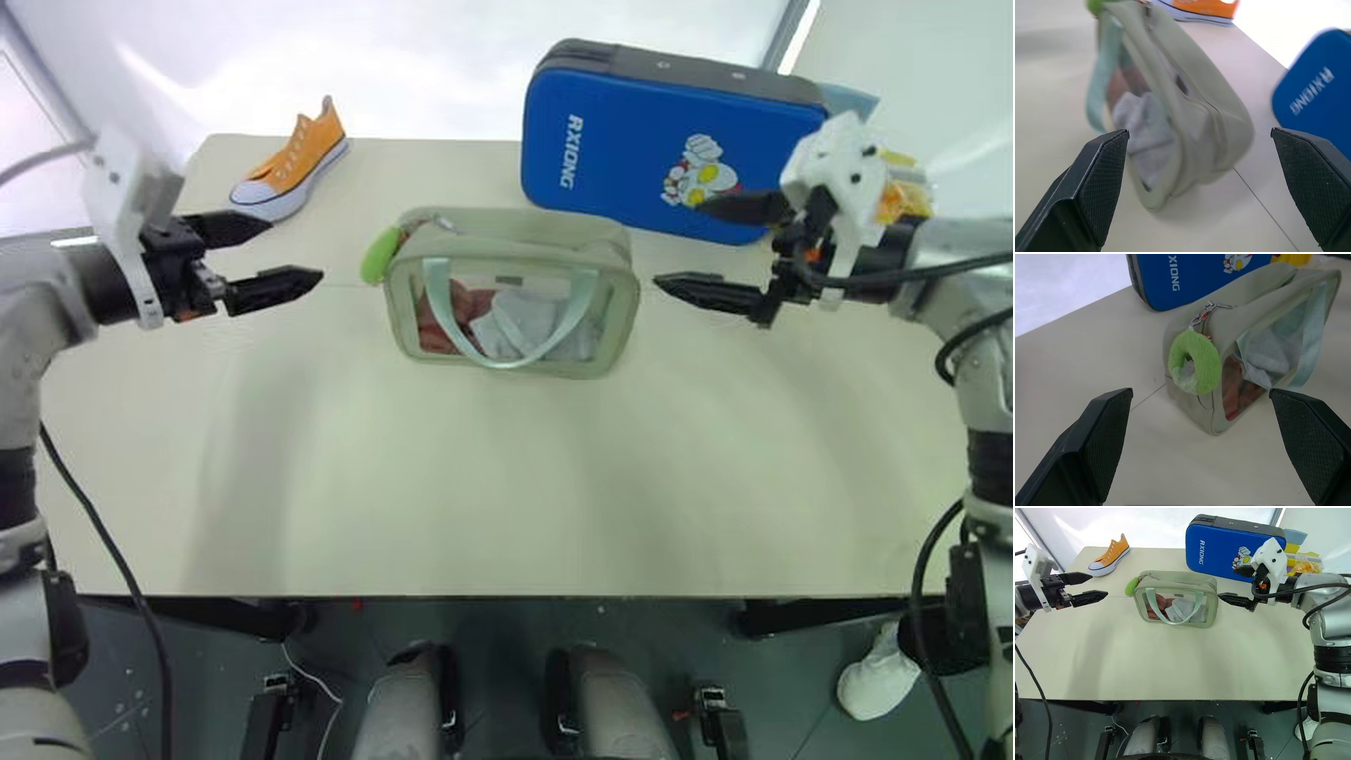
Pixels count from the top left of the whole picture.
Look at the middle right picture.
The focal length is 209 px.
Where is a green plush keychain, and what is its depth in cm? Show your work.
Pixel: (1195, 362)
Opposite edges: (1179, 387), (1210, 340)
Apparent span = √((1210 − 1179)² + (387 − 340)²) = 56 px
Physical span ≈ 5.2 cm
Distance from the camera = focal length × physical span / apparent span = 209 × 5.2 / 56 = 19.4 cm
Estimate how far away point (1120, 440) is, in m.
0.084
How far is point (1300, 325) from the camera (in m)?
0.280
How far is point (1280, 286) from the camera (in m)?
0.264
